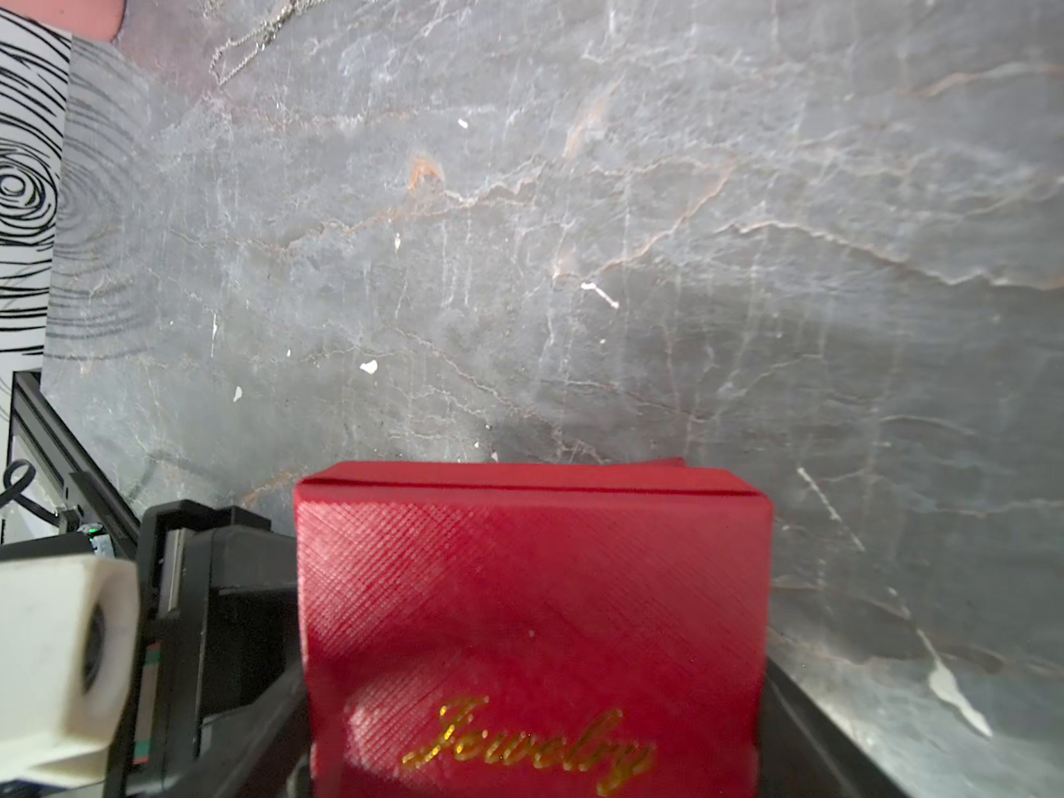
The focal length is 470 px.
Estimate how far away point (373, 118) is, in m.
0.213
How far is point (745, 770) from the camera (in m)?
0.081
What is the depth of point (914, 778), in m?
0.115
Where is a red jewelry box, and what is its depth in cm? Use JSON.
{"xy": [534, 610], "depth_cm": 8.0}
